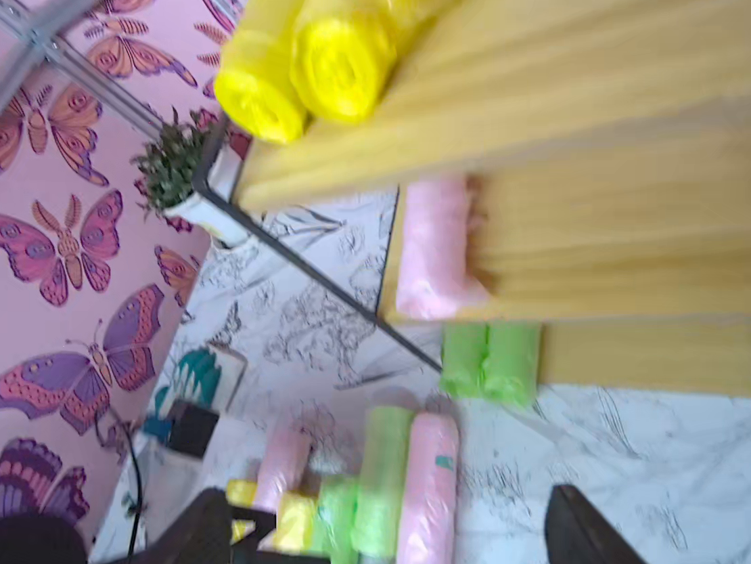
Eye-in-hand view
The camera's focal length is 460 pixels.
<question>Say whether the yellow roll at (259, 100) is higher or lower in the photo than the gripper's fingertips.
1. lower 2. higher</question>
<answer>2.</answer>
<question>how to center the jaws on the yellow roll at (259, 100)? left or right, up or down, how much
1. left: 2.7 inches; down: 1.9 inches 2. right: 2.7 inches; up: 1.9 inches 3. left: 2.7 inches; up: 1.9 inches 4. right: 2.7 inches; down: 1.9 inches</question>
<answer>3.</answer>
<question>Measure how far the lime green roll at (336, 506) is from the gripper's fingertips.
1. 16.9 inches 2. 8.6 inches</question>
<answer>1.</answer>
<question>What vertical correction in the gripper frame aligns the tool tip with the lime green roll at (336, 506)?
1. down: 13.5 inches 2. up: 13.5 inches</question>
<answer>1.</answer>
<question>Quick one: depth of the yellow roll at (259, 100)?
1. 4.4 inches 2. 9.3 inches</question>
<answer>2.</answer>
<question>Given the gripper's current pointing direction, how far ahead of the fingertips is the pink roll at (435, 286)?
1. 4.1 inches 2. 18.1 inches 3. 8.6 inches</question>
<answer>3.</answer>
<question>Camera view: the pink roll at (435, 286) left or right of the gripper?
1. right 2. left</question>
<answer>1.</answer>
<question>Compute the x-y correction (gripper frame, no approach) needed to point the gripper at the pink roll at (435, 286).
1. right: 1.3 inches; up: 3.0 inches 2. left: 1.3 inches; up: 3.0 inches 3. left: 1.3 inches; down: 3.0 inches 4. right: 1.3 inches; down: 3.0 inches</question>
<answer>4.</answer>
